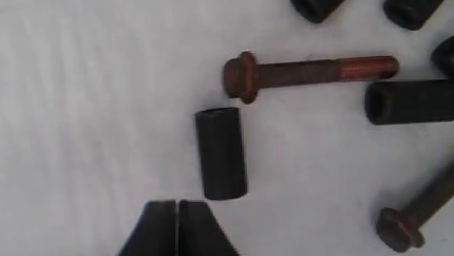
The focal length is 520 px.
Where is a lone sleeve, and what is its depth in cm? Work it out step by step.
Position in the image: (221, 152)
Edges: (216, 108), (225, 199)
Apparent size = sqrt((225 - 216)**2 + (199 - 108)**2) = 91 px
Real size ~ 3.4 cm
Depth = focal length * real size / apparent size = 520 * 3.4 / 91 = 19.4 cm
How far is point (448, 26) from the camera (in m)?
0.220
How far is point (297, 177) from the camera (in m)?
0.213
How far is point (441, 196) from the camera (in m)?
0.209
